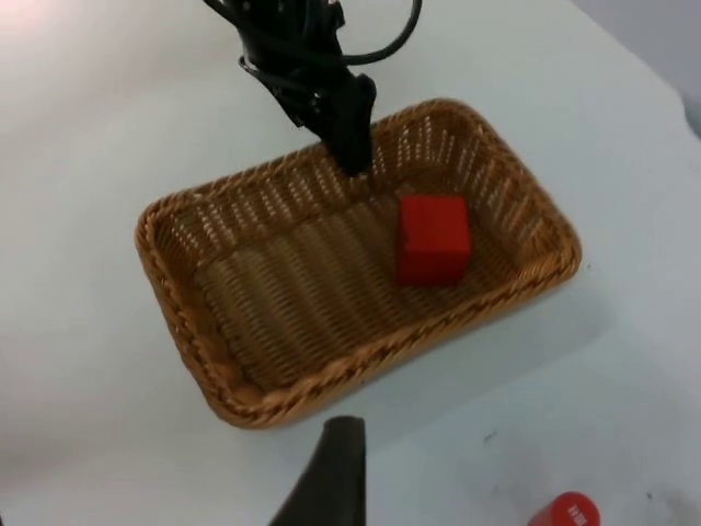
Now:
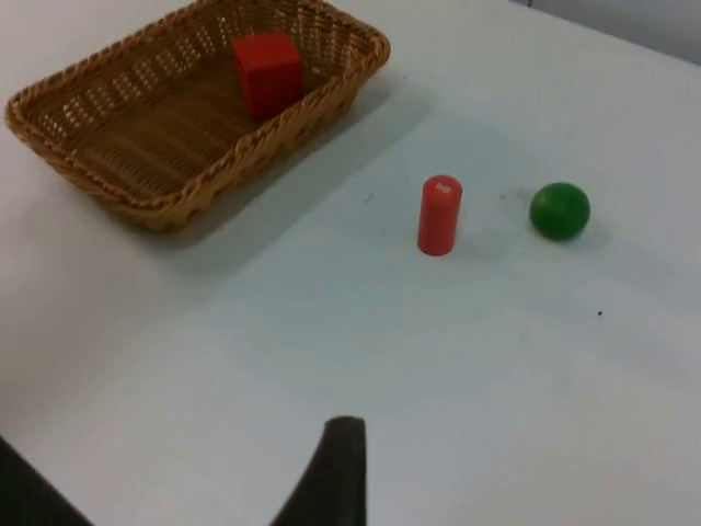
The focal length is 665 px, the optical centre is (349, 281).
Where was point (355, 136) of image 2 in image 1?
[504, 335]
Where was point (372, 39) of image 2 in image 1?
[563, 242]
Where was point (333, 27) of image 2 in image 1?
[523, 200]
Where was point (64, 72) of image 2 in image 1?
[213, 185]
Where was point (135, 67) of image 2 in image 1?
[291, 185]
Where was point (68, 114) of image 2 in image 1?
[206, 225]
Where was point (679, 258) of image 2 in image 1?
out of view
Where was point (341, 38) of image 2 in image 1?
[527, 216]
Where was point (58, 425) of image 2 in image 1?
out of view
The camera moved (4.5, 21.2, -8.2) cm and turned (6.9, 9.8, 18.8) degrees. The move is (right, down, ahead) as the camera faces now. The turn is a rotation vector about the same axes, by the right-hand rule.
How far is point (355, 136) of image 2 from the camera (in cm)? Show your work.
In image 1: (504, 335)
Lens distortion: small
Corrected for the turn = (504, 335) rotated by (-6.9, -9.8, -18.8) degrees = (413, 379)
Disparity in y = 379 - 136 = 243 px
Pixels from centre = 379 - 281 = 98 px
Depth = (focal length * move down - pixels from centre * move ahead) / disparity = (665 * 21.2 - 98 * (-8.2)) / 243 = (14098 - (-803.6)) / 243 = 14901.6 / 243 = 61.3 cm
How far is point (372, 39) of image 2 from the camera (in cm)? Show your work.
In image 1: (563, 242)
Lens distortion: small
Corrected for the turn = (563, 242) rotated by (-6.9, -9.8, -18.8) degrees = (434, 275)
Disparity in y = 275 - 39 = 236 px
Pixels from centre = 275 - 281 = -6 px
Depth = (focal length * move down - pixels from centre * move ahead) / disparity = (665 * 21.2 - (-6) * (-8.2)) / 236 = (14098 - 49.2) / 236 = 14048.8 / 236 = 59.5 cm
